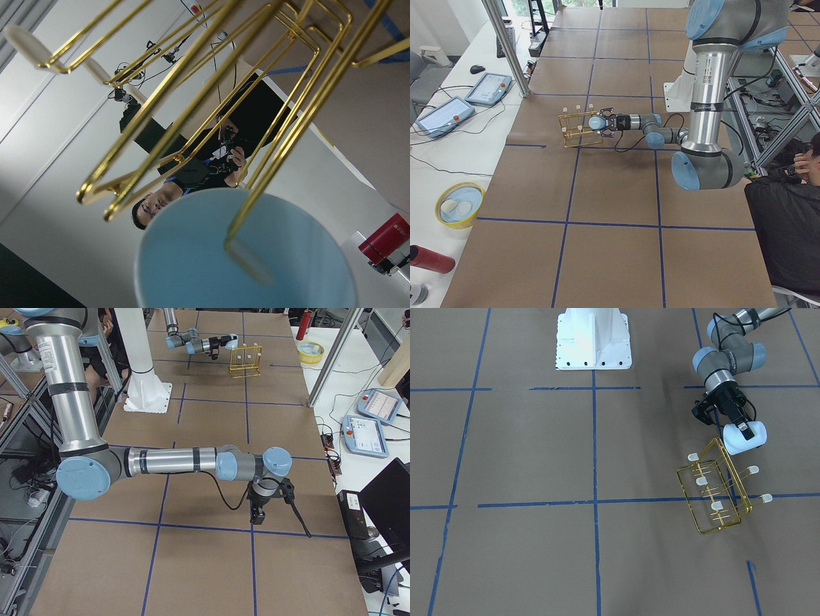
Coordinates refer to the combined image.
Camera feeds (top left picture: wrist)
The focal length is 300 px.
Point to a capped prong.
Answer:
[250, 259]

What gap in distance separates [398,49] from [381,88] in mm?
74

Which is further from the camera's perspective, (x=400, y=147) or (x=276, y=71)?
(x=276, y=71)

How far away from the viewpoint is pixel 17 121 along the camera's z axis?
2.43 meters

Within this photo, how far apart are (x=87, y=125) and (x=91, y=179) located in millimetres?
2491

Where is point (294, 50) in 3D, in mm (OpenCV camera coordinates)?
(110, -128, 367)

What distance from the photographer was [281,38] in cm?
33.9

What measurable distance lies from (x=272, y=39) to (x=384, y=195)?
17.75 inches

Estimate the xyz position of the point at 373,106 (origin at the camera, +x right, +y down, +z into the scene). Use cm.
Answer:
(18.0, -5.2, 31.7)

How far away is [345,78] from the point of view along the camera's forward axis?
12.39 inches

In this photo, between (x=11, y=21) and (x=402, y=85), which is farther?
(x=11, y=21)

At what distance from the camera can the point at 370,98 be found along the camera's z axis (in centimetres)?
30.5

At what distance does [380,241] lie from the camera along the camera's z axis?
78.9cm

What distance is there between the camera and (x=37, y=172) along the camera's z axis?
2537 mm

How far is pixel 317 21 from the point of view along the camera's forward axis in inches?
10.37

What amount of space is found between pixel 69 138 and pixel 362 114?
2506mm

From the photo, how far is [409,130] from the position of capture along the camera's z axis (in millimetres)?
297
